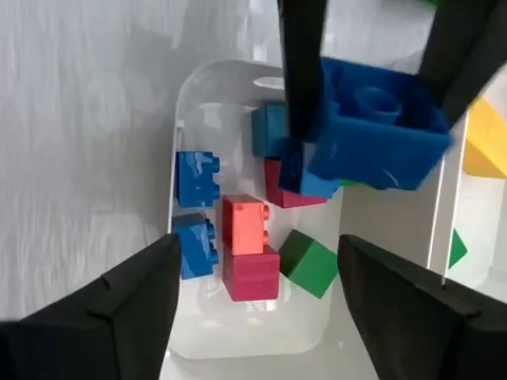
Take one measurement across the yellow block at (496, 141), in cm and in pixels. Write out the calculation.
Physical size ≈ 5.0 cm
Edges: (494, 177), (498, 108)
Size in the image = √((498 - 494)² + (177 - 108)²) = 69 px
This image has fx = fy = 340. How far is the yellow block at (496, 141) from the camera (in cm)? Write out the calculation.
Depth = focal length × physical size / size in the image = 340 × 5.0 / 69 = 24.6 cm
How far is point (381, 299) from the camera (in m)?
0.08
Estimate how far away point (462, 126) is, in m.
0.17
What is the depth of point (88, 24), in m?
0.21
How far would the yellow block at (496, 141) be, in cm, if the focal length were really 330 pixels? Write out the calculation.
Depth = focal length × physical size / size in the image = 330 × 5.0 / 69 = 23.9 cm
